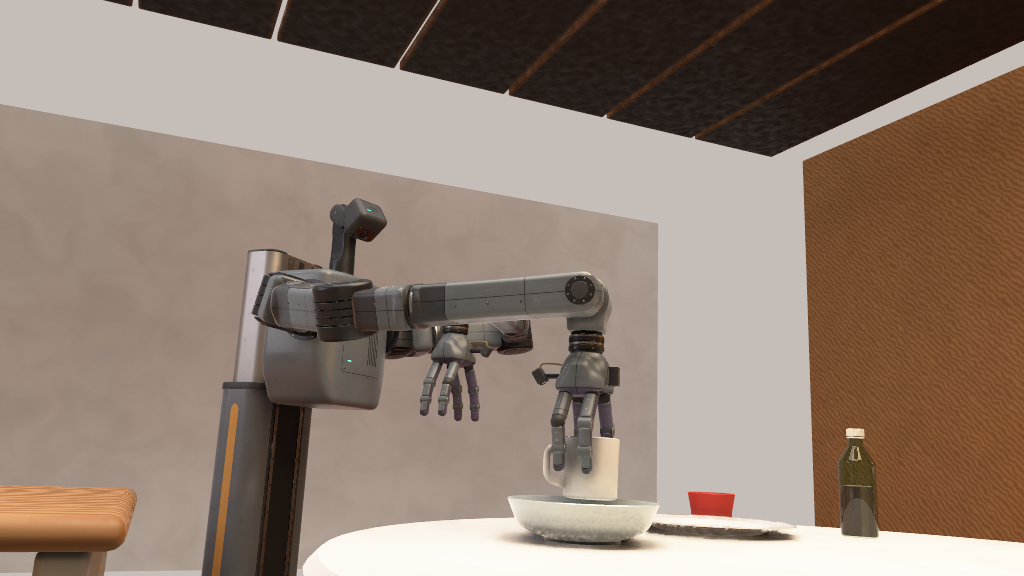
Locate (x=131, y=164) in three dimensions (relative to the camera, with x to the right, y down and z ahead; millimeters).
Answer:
(-2858, -928, 6013)

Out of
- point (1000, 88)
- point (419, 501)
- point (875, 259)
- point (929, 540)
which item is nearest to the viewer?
point (929, 540)

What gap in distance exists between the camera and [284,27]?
455.2 centimetres

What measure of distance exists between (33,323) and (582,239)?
4487mm

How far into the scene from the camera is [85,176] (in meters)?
5.87

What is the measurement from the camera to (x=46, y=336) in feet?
18.35

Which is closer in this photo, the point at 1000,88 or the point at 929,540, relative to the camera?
the point at 929,540

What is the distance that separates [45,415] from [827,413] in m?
5.42

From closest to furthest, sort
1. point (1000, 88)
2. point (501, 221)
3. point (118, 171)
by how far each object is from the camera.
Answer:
1. point (1000, 88)
2. point (118, 171)
3. point (501, 221)

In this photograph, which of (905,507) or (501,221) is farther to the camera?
(501,221)

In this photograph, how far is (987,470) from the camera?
4.47 meters

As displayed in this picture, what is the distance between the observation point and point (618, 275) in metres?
7.59

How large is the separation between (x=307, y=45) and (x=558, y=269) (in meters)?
3.32

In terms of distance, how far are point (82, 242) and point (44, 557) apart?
17.431 ft

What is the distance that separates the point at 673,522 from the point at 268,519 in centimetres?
91.7

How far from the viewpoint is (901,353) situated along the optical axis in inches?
200.45

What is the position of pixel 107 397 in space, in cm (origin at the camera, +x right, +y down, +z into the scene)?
(-287.1, 77.7, 568.0)

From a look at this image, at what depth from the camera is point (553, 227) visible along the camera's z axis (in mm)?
7394

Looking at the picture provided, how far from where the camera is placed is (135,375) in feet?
18.95

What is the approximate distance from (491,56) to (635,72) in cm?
88.8

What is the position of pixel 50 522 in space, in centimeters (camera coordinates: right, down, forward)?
(-63.6, 32.3, 110.2)

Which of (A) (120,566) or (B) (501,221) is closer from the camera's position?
(A) (120,566)

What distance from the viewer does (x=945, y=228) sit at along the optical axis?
16.107ft
